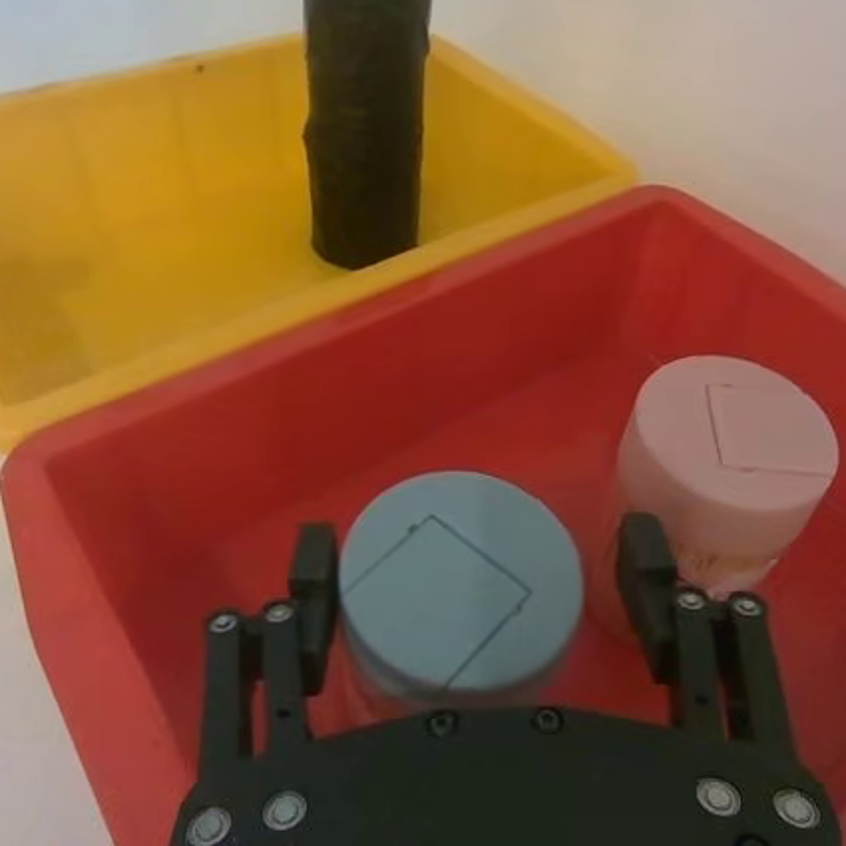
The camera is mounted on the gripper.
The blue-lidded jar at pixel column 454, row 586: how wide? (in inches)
about 2.0 inches
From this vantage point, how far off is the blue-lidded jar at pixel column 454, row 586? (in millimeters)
about 154 millimeters
